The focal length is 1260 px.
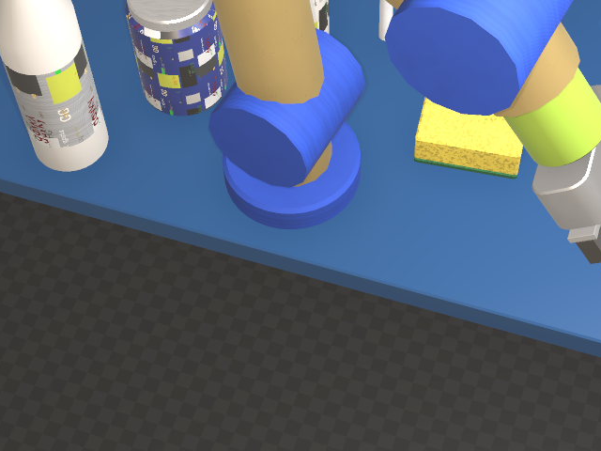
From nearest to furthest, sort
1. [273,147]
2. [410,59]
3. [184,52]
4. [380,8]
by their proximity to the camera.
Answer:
[410,59], [273,147], [184,52], [380,8]

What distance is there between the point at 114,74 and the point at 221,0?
0.340 meters

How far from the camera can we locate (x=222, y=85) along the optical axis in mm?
1284

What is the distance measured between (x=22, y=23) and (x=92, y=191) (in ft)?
0.698

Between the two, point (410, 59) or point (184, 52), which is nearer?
point (410, 59)

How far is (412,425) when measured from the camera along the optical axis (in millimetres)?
2073

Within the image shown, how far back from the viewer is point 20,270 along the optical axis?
226.3 cm

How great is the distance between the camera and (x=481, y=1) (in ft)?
2.737

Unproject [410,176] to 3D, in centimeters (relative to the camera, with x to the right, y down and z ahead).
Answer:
(10.8, -4.8, 124.0)

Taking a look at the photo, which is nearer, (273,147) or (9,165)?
(273,147)

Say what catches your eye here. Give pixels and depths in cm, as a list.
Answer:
- sponge (467, 142): 121.2 cm

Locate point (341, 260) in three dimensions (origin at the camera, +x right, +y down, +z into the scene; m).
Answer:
(0.039, 0.033, 1.190)

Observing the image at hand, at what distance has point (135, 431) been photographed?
6.837 feet

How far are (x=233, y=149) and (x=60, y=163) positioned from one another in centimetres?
20.1

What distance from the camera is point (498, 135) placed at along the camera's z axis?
1215mm

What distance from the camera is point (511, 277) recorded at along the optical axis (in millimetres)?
1174

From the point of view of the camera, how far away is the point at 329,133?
113.0 centimetres

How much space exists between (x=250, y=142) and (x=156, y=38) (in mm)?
150
